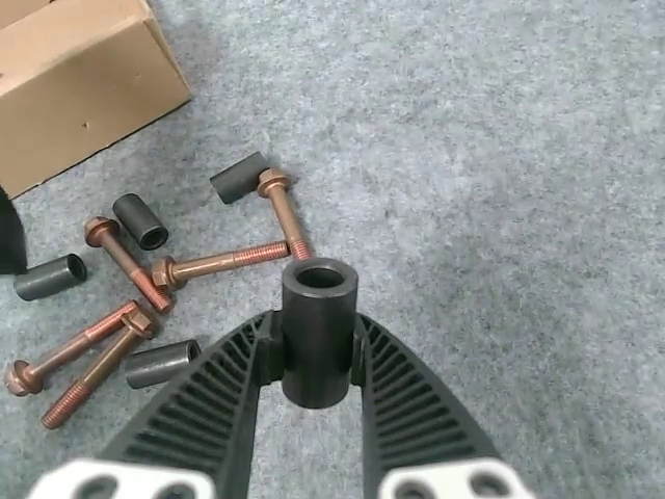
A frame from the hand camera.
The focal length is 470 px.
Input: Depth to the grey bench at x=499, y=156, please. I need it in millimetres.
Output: 272
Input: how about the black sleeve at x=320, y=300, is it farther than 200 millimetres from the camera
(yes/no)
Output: No
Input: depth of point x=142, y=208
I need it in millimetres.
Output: 278
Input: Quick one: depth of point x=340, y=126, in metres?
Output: 0.298
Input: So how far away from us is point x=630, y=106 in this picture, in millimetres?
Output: 272
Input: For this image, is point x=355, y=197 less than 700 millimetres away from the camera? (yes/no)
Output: Yes
